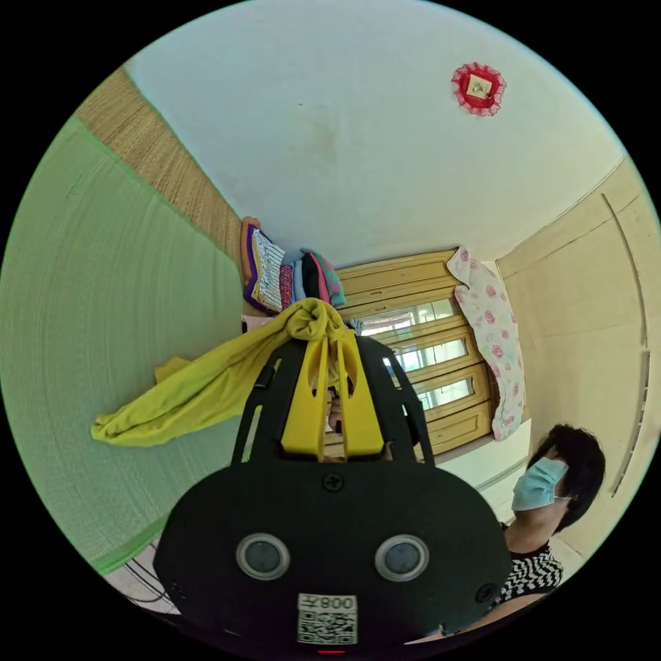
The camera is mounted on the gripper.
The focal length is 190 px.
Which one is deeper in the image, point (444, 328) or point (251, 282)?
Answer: point (444, 328)
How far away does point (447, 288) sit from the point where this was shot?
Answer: approximately 1.79 m
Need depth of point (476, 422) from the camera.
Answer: approximately 1.55 m
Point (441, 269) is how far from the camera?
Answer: approximately 1.81 m
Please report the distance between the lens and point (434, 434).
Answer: approximately 1.59 m
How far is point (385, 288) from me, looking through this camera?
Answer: approximately 1.83 m
